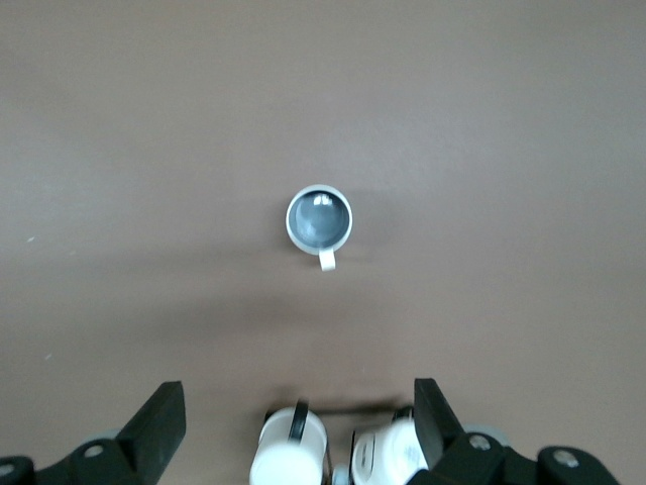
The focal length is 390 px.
How far should the end effector advance along its axis to be level with the cup at pixel (319, 212)? Round it. Answer in a sentence.

Counting only the direction the gripper points, the cup at pixel (319, 212) is ahead of the jaw tips by 16 inches.

left/right + up/down from the gripper axis to the cup at pixel (319, 212)
Round it. Answer in a sentence.

Getting the TCP in line with the cup at pixel (319, 212) takes 0 inches right and 2 inches up.

